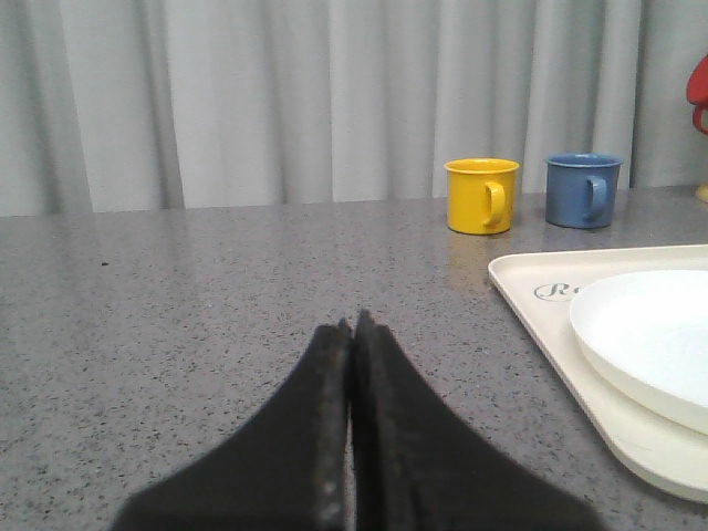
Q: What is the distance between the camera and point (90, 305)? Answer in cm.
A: 42.8 cm.
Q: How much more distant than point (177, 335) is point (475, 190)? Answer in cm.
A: 17.1 cm.
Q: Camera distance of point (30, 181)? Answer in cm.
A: 69.8 cm.
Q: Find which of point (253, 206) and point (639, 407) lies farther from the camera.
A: Point (253, 206).
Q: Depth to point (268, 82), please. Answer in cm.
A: 67.6 cm.
